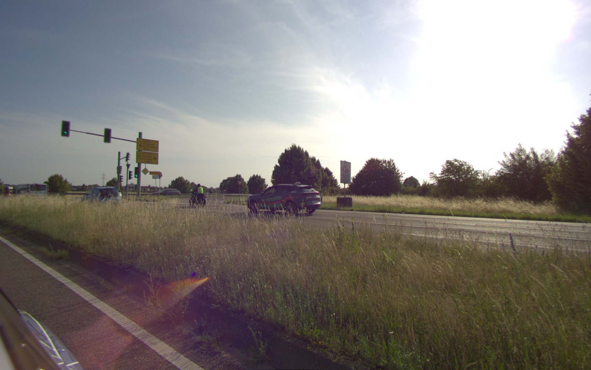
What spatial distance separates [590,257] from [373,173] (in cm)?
5905

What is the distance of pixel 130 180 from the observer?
1638 inches

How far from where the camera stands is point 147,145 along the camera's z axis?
34611 mm

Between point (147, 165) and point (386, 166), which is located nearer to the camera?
point (147, 165)

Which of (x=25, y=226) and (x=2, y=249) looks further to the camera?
(x=25, y=226)

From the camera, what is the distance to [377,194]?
5930cm

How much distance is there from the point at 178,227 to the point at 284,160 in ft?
109

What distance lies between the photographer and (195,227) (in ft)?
27.2

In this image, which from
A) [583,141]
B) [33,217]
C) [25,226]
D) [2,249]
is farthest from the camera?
[583,141]

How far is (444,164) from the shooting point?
3626 cm

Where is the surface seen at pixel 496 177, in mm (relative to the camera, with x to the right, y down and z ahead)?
(22764, -694, 34025)

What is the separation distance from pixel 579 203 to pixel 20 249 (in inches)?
997

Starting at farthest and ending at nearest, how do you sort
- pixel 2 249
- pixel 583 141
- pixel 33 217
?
pixel 583 141
pixel 33 217
pixel 2 249

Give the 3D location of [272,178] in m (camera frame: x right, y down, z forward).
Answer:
(-2.53, -0.67, 42.53)

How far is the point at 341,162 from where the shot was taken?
74.1 ft

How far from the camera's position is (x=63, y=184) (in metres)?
69.0

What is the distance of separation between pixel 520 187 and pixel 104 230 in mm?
40150

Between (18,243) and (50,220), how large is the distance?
2.00 metres

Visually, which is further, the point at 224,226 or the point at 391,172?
the point at 391,172

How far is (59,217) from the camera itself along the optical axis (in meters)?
10.1

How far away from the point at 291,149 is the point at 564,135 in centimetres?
2942

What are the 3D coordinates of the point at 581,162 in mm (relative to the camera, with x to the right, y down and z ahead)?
(17481, -1271, 18460)

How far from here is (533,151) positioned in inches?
1407
